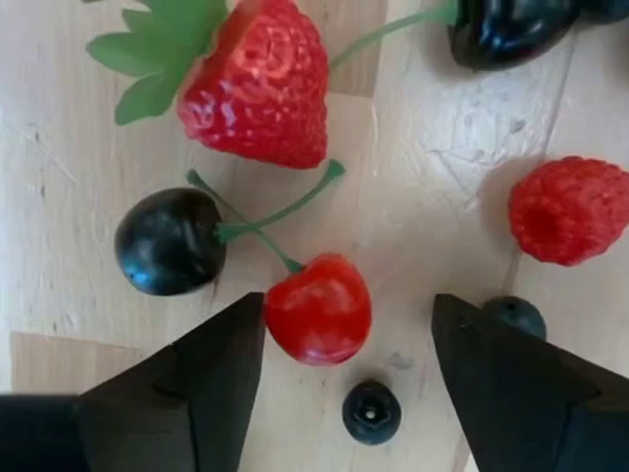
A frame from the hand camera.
From the hand camera's perspective, the raspberry at pixel (573, 198) is offset from the gripper centerline by 3.3 centimeters up.
Relative to the jaws, the side-to-side position of the raspberry at pixel (573, 198) is 4.2 centimeters right.
The sideways and vertical offset from the gripper's axis to the green stem at pixel (194, 177) is 3.9 centimeters left and 3.3 centimeters up.
